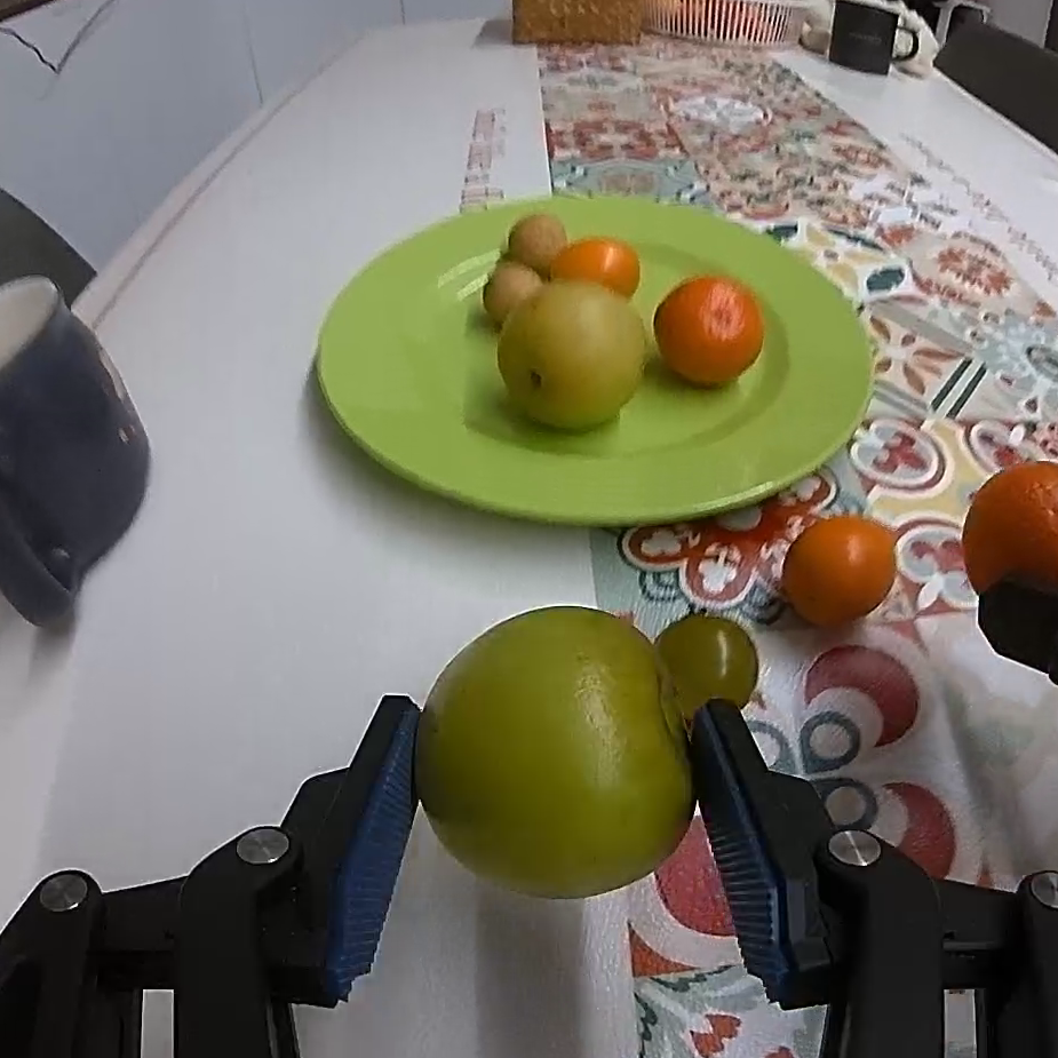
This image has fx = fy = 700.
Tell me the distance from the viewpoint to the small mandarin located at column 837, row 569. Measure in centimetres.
Looks like 18.1 centimetres.
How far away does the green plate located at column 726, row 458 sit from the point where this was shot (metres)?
It's roughly 0.220 metres from the lens.
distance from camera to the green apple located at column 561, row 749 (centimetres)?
I'd estimate 9.3 centimetres.
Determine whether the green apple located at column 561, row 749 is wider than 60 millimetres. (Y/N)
N
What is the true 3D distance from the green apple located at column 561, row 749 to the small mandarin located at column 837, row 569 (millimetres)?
It's about 118 millimetres.
